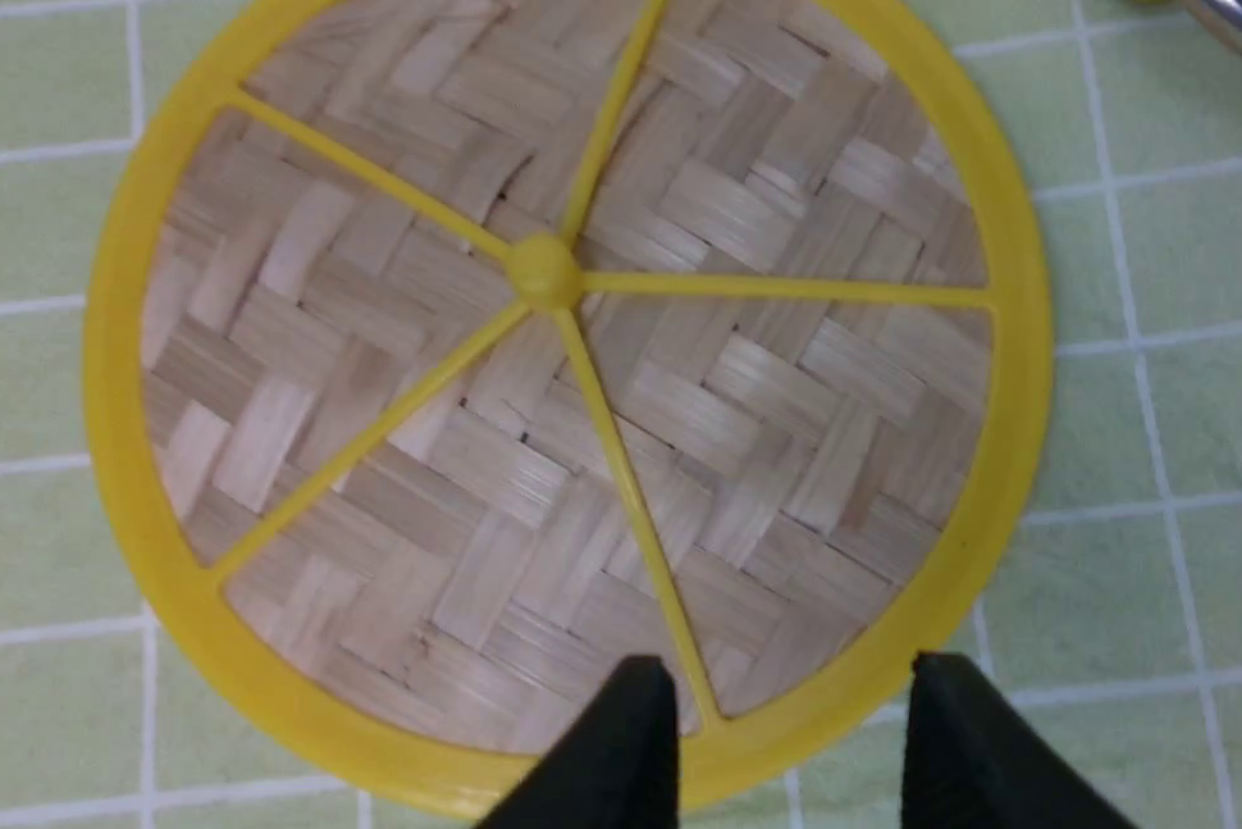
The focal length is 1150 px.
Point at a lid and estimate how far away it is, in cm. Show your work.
Location: (549, 401)
Edges: (85, 397), (1051, 397)
Apparent size = 1051 - 85 = 966 px
True size: about 21.1 cm
Depth = focal length * true size / apparent size = 1150 * 21.1 / 966 = 25.1 cm
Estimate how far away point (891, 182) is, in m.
0.258
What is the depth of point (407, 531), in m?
0.240
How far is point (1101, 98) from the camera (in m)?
0.281
